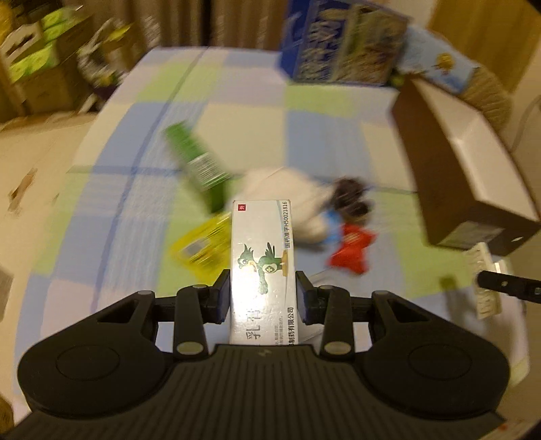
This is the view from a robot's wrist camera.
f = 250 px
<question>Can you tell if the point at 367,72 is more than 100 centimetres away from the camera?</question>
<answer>no</answer>
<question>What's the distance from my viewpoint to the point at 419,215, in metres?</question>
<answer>0.353 metres.</answer>
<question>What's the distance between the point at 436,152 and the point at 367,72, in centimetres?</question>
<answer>Somewhere around 32.8 centimetres.</answer>
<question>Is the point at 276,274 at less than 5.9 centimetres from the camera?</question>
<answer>no</answer>
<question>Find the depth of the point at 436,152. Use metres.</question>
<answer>0.318 metres from the camera.</answer>
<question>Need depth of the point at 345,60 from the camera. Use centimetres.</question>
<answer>Its depth is about 47.5 centimetres.</answer>
